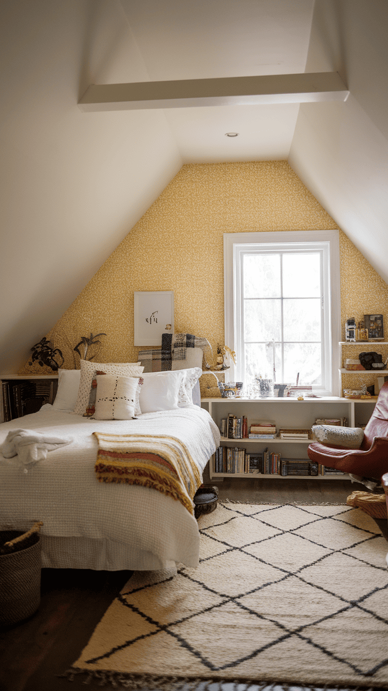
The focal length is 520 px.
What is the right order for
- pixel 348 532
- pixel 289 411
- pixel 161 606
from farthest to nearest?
pixel 289 411
pixel 348 532
pixel 161 606

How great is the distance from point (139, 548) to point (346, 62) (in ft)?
8.59

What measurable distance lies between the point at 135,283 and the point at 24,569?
10.4 feet

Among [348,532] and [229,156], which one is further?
[229,156]

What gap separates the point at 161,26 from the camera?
2.73m

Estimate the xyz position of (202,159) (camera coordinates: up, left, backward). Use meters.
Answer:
(1.74, -0.08, -4.82)

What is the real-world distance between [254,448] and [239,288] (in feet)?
4.97

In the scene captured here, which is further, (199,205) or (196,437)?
(199,205)

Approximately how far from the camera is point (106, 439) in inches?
111

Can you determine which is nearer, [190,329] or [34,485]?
[34,485]

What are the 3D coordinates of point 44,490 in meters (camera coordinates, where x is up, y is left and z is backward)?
(-0.71, 0.73, -2.53)

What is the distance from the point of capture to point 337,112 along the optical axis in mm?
3065

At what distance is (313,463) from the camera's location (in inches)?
177

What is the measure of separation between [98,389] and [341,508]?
199cm

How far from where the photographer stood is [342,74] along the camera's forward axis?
2.71 meters

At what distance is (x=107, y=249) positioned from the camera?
15.8 ft

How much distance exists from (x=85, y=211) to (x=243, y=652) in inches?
120

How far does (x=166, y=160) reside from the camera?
4.46 metres

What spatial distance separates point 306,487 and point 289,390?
0.85 metres

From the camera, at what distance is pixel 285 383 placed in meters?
4.71

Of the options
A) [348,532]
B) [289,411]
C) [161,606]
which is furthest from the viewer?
[289,411]

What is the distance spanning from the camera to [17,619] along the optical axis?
223 cm

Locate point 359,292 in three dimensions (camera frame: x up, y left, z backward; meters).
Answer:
(0.49, -1.51, -4.70)
